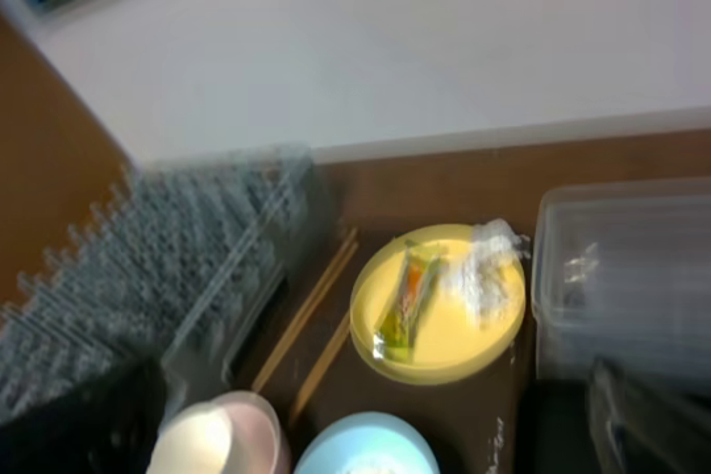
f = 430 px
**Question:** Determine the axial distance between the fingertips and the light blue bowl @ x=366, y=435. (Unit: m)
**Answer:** 0.176 m

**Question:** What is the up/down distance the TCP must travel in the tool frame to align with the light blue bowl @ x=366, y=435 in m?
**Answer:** down: 0.221 m

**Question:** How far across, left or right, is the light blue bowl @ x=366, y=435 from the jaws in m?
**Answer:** left: 0.004 m

